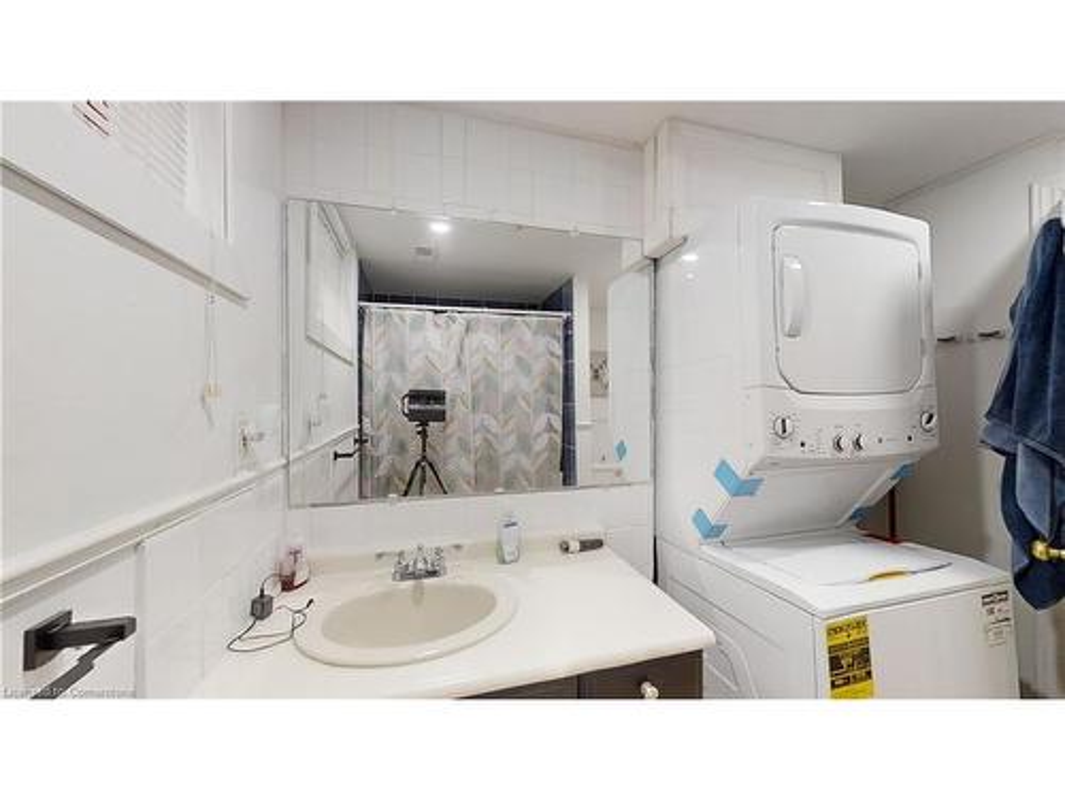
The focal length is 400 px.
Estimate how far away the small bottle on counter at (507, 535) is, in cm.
134.4
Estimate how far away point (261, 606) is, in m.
0.96
